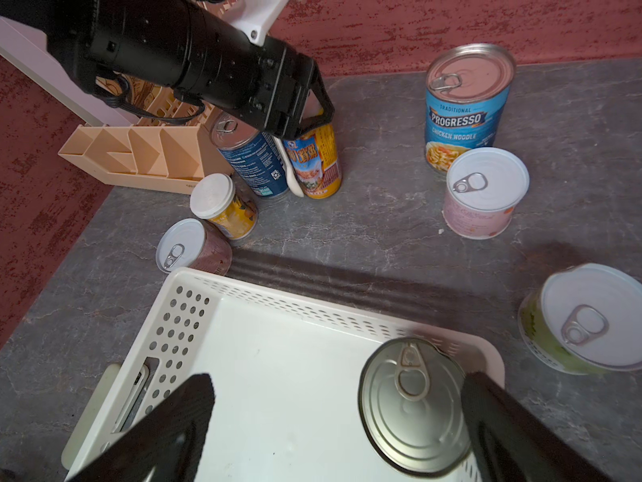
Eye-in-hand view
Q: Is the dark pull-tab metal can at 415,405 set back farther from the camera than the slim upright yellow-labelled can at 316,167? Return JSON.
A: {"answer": false}
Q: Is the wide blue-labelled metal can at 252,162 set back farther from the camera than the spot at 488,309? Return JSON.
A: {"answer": true}
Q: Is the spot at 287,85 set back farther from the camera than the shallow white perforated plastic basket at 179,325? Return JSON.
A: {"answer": false}
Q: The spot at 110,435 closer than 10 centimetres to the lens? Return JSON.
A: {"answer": false}
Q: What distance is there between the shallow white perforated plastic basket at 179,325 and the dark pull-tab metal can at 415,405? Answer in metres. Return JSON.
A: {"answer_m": 0.278}
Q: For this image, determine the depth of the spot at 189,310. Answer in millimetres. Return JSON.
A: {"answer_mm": 341}
